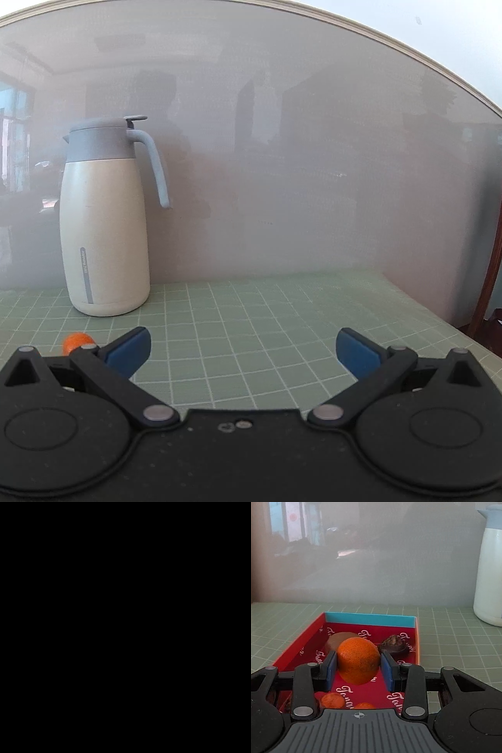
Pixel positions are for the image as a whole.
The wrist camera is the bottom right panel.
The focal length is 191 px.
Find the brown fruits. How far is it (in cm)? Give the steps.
Pixel: (392, 644)
Opposite edges: (387, 638), (401, 658)
Apparent size = sqrt((401 - 387)**2 + (658 - 638)**2) = 24 px
True size ~ 3.8 cm
Depth = focal length * true size / apparent size = 191 * 3.8 / 24 = 30.2 cm
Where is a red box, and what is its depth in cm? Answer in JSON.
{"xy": [417, 637], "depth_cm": 24.7}
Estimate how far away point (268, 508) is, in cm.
50.2
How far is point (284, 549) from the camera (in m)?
0.542
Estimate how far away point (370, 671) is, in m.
0.133
